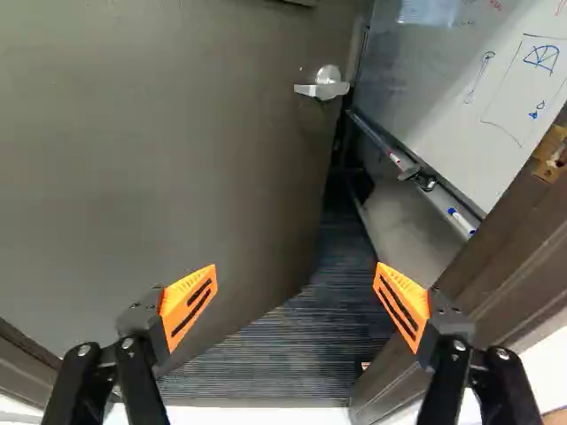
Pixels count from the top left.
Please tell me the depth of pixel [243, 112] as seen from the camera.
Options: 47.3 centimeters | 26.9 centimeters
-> 47.3 centimeters
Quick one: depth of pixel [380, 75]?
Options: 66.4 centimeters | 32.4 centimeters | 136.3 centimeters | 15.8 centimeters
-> 136.3 centimeters
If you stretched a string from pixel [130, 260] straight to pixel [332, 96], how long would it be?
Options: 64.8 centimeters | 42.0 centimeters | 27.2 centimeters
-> 64.8 centimeters
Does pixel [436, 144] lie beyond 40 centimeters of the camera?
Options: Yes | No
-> Yes
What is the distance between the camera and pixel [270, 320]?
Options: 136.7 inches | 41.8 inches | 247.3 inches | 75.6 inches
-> 41.8 inches
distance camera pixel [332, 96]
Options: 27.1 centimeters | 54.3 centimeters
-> 54.3 centimeters
